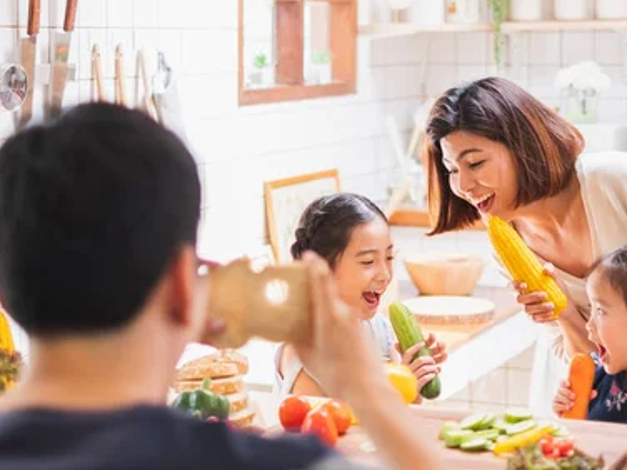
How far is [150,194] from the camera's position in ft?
3.15

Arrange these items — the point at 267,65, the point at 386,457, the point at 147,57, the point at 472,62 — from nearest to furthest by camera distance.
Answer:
1. the point at 386,457
2. the point at 147,57
3. the point at 267,65
4. the point at 472,62

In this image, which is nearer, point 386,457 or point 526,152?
point 386,457

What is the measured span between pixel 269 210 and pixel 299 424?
1929 millimetres

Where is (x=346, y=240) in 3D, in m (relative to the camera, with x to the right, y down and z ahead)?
(0.07, 0.01, 2.76)

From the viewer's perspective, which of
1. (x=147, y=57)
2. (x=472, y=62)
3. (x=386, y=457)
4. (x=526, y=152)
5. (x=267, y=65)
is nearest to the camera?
(x=386, y=457)

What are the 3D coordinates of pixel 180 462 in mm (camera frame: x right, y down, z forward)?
(-87, 150, 882)

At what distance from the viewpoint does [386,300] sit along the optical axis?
4039mm

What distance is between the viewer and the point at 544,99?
5186mm

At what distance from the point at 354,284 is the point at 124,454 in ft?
6.25

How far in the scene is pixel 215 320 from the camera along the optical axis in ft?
4.45

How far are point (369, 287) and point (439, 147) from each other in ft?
1.05

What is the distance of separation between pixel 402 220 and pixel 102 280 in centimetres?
379

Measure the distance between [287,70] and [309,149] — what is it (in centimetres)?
27

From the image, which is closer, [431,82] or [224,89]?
[224,89]

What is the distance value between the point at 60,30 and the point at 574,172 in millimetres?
1185

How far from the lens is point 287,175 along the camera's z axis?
4176mm

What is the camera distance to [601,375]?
2699mm

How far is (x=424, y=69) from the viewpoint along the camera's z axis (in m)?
5.26

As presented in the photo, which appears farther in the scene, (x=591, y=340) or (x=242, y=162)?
(x=242, y=162)

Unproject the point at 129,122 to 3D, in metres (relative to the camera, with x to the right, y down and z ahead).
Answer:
(-0.13, -0.08, 0.98)

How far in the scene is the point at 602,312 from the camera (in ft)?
8.61

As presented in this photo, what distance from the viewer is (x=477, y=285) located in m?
4.50
